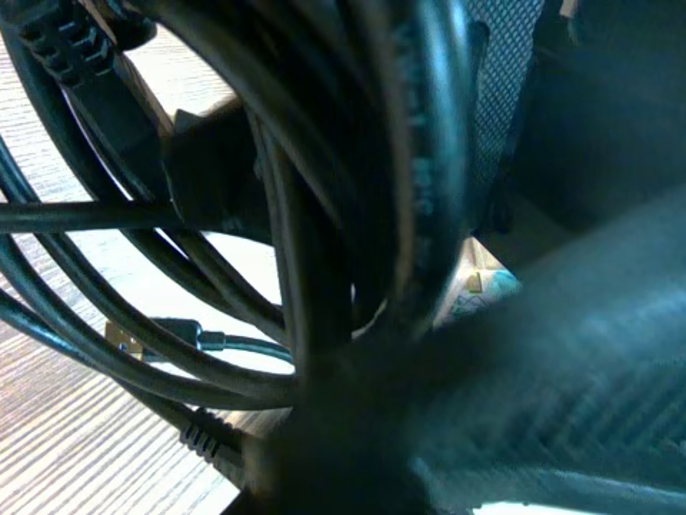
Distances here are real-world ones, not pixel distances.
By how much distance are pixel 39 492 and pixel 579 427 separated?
0.996 feet

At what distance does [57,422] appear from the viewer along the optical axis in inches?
10.32

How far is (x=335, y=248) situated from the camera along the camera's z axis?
6.6 cm

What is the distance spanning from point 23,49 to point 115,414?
0.854 feet

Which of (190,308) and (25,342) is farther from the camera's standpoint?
(190,308)

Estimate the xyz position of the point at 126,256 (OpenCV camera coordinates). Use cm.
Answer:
(-14.1, -0.1, 29.9)

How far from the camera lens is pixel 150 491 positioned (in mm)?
312

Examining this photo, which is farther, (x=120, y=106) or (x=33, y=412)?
(x=33, y=412)

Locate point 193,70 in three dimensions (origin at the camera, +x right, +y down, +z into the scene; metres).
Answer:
(-0.113, -0.140, 0.345)

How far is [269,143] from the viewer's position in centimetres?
6.2

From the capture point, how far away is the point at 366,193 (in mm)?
61

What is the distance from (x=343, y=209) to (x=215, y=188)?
37 millimetres

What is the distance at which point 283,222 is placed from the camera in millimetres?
65

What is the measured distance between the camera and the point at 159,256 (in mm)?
112

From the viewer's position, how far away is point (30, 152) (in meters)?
0.252

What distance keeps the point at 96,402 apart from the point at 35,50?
25.3 centimetres

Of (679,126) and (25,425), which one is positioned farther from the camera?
(25,425)
